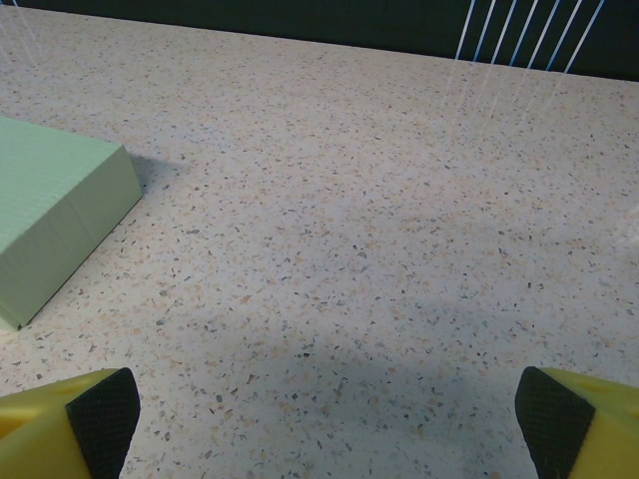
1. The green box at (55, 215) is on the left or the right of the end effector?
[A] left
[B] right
A
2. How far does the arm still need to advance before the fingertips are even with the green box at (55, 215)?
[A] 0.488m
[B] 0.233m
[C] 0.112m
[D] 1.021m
C
